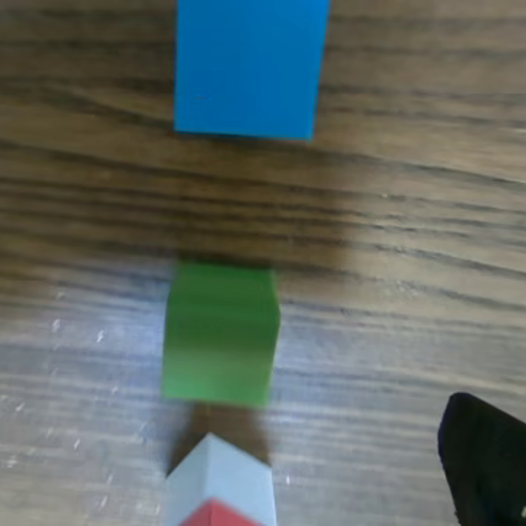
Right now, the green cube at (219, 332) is 0.7 in from the gripper tips.
